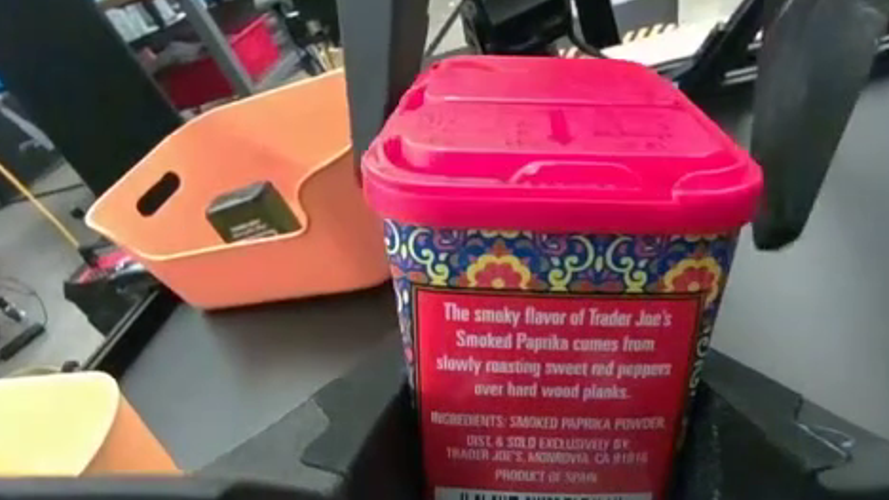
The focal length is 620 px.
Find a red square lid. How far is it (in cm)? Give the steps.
Position in the image: (536, 145)
Edges: (375, 140), (740, 148)
Span in pixels = sqrt((740 - 375)^2 + (148 - 140)^2) = 365 px
Physical span: about 4.3 cm
Distance = focal length * physical span / span in pixels = 620 * 4.3 / 365 = 7.3 cm
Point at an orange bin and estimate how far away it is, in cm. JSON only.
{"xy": [274, 137], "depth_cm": 58.6}
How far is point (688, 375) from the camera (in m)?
0.076
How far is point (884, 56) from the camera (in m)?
0.459
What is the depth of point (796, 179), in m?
0.103
